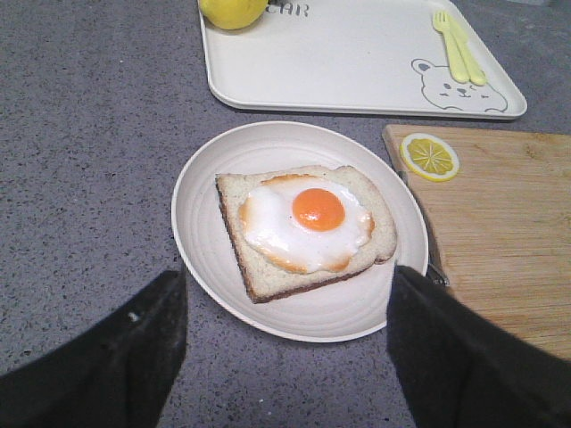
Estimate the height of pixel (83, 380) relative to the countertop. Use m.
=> Pixel (83, 380) is 0.212 m above the countertop.
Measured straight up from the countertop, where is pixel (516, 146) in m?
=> Relative to the countertop, the height of pixel (516, 146) is 0.015 m.
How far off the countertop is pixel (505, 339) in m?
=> Pixel (505, 339) is 0.220 m above the countertop.
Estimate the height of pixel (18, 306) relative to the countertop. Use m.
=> Relative to the countertop, the height of pixel (18, 306) is 0.000 m.
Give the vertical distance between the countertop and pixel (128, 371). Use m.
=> Measured up from the countertop, pixel (128, 371) is at 0.201 m.
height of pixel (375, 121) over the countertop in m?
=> Measured up from the countertop, pixel (375, 121) is at 0.000 m.
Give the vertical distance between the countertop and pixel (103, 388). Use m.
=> Measured up from the countertop, pixel (103, 388) is at 0.206 m.
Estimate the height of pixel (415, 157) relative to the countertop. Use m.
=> Measured up from the countertop, pixel (415, 157) is at 0.018 m.
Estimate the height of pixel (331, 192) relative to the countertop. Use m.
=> Pixel (331, 192) is 0.030 m above the countertop.
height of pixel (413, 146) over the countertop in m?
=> Pixel (413, 146) is 0.018 m above the countertop.
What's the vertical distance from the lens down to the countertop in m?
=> The lens's height over the countertop is 0.286 m.
